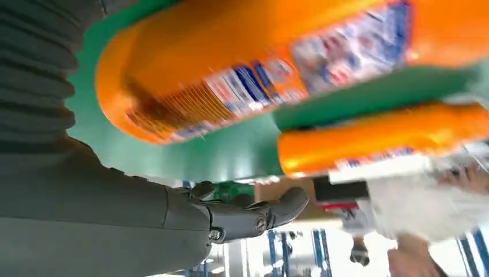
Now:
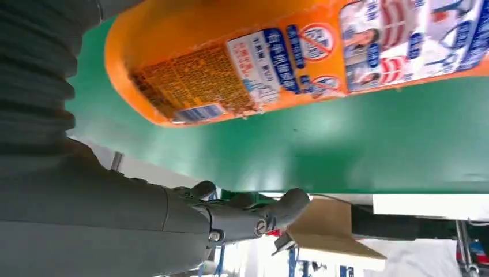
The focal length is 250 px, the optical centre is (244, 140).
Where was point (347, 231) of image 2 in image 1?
[312, 201]
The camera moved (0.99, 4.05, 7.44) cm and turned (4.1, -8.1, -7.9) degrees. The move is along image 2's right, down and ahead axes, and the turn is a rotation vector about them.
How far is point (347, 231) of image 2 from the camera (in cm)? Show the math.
Match in image 1: (312, 201)
Lens distortion: small
With the camera's turn undone = (312, 201) rotated by (-4.1, 8.1, 7.9) degrees = (342, 236)
Shift in x = 342 - 347 = -5 px, too small to triangulate
Estimated depth: about 84.0 cm
